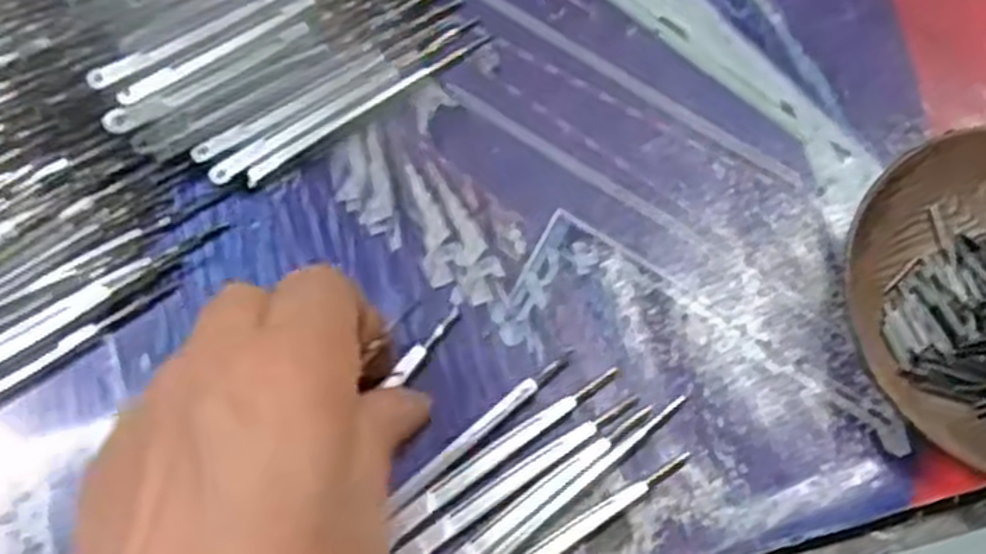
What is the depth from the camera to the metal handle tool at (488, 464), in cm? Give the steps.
Opposite edges: (391, 535), (610, 368)
Real span across the view ≈ 8.1 cm
Span in pixels = √((610 - 391)² + (535 - 368)²) = 275 px
Focal length ≈ 970 px
Distance = focal length × real span / span in pixels = 970 × 8.1 / 275 = 28.6 cm
